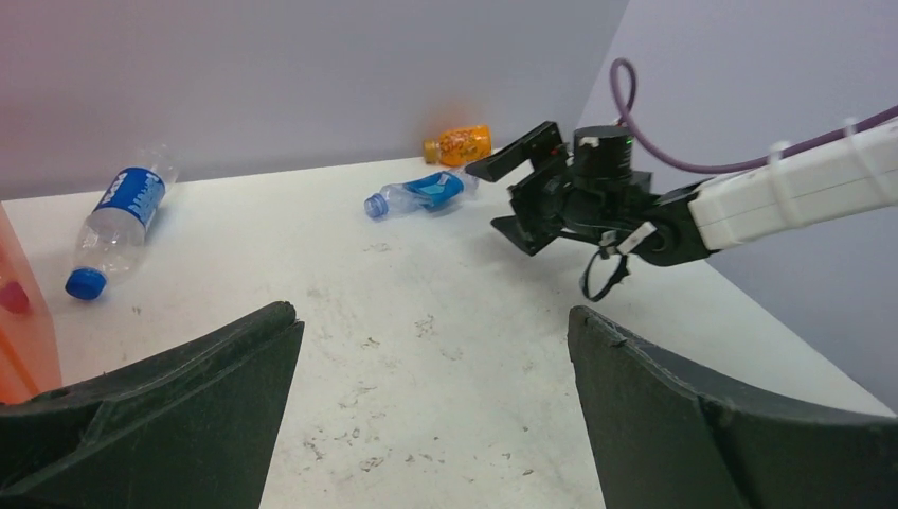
* **lateral move to align with the orange bin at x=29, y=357:** Left by 28.9 cm.
